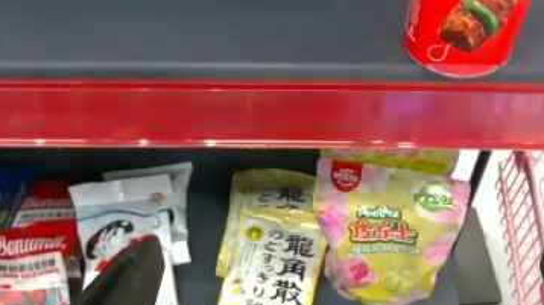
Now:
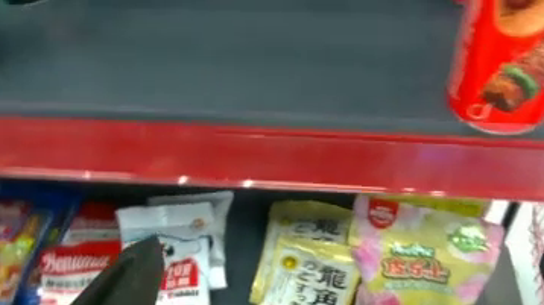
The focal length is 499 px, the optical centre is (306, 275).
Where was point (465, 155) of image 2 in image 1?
[427, 102]
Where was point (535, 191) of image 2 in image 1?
[503, 139]
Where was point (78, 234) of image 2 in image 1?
[29, 215]
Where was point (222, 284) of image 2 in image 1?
[186, 259]
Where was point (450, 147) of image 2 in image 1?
[411, 94]
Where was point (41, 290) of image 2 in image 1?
out of view
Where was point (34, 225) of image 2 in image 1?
out of view
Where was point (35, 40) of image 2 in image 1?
out of view
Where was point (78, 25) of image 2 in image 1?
out of view
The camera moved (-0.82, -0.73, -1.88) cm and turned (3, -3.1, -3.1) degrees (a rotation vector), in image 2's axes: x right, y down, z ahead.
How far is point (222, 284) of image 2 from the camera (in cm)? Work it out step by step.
Same point in image 1: (186, 259)
Lens distortion: small
Corrected for the turn = (186, 259) rotated by (-3, 3.1, 3.1) degrees = (215, 279)
Parallax in x = 215 - 222 = -7 px, too small to triangulate
Estimated depth ~ 72.8 cm
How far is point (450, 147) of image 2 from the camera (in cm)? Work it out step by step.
Same point in image 1: (411, 94)
Lens distortion: small
Corrected for the turn = (411, 94) rotated by (-3, 3.1, 3.1) degrees = (446, 127)
Parallax in y = 127 - 147 = -20 px
Pixels from centre = 127 - 275 = -148 px
Depth = (focal length * move down - pixels from centre * move ahead) / parallax = (499 * (-0.73) - (-148) * (-1.88)) / (-20) = (-364.27 - 278.24) / (-20) = -642.51 / (-20) = 32.1 cm
